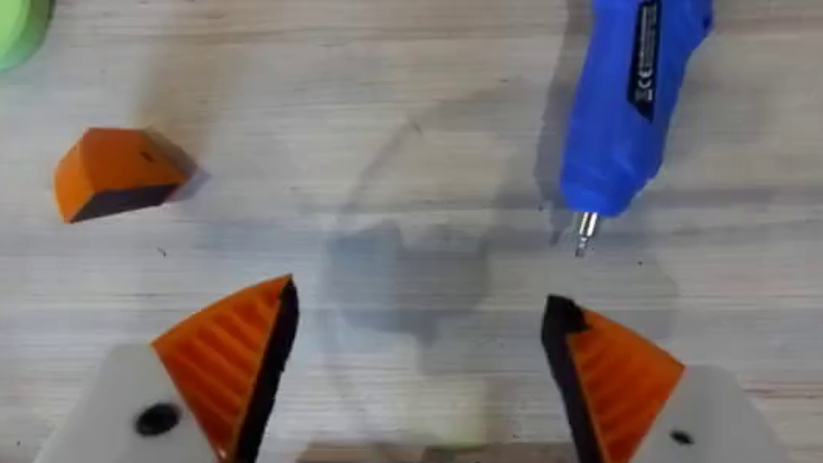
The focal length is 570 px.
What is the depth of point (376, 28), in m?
0.296
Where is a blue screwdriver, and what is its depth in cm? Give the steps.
Pixel: (624, 102)
Edges: (570, 111), (666, 132)
Size in pixels = √((666 − 570)² + (132 − 111)²) = 98 px
Physical size ≈ 4.4 cm
Distance = focal length × physical size ÷ size in pixels = 570 × 4.4 ÷ 98 = 25.6 cm
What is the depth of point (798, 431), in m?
0.329
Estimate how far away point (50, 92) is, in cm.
31.2
